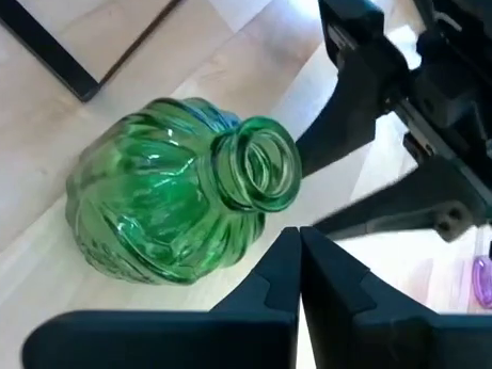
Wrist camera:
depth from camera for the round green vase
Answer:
10.8cm
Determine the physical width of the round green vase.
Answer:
8.0cm
